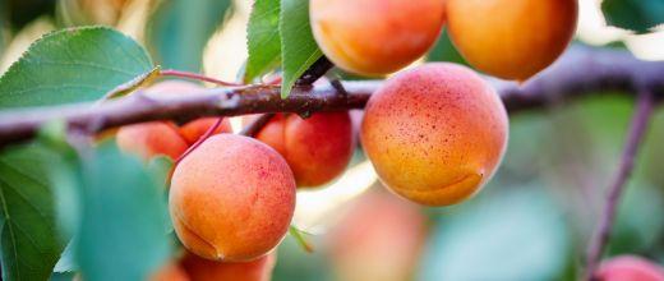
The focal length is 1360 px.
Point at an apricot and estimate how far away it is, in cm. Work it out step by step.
Location: (434, 133)
Edge pixels: (363, 143), (507, 123)
Size in the image = sqrt((507 - 363)^2 + (143 - 123)^2) = 145 px
Real size: about 4.5 cm
Distance = focal length * real size / size in the image = 1360 * 4.5 / 145 = 42.2 cm
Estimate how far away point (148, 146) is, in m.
0.455
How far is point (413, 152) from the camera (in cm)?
41.6
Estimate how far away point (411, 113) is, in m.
0.421
